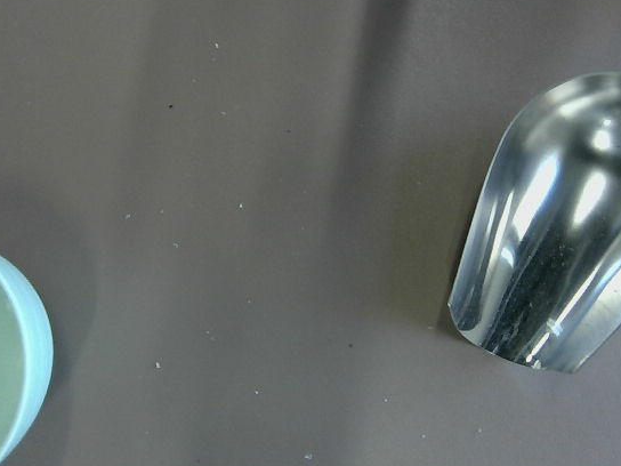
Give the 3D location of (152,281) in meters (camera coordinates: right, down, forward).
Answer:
(-0.090, 0.028, 0.303)

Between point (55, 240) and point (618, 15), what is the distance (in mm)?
340

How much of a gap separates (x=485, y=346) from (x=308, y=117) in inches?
6.15

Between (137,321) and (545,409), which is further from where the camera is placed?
(137,321)

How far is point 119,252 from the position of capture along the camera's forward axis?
1.002ft

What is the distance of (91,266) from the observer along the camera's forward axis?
0.31 metres

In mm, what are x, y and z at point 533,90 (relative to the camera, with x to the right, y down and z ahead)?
(122, -78, 284)

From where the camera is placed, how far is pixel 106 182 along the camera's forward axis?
30.7 centimetres

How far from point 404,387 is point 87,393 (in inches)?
7.05

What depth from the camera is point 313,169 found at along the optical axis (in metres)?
0.29

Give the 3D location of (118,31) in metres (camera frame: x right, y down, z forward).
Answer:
(-0.113, -0.119, 0.309)

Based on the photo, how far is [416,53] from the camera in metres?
0.29

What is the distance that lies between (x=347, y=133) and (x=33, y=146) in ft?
0.61

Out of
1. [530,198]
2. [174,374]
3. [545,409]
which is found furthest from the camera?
[174,374]

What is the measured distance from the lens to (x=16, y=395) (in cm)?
29.9

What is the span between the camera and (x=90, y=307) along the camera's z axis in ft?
1.00

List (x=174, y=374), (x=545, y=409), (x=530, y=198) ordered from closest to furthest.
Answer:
(x=530, y=198) → (x=545, y=409) → (x=174, y=374)

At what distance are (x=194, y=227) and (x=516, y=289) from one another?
176 millimetres

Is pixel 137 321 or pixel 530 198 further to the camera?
pixel 137 321

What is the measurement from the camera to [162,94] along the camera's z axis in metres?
0.30

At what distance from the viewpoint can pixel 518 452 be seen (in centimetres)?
28.0

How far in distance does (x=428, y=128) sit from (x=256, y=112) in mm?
97
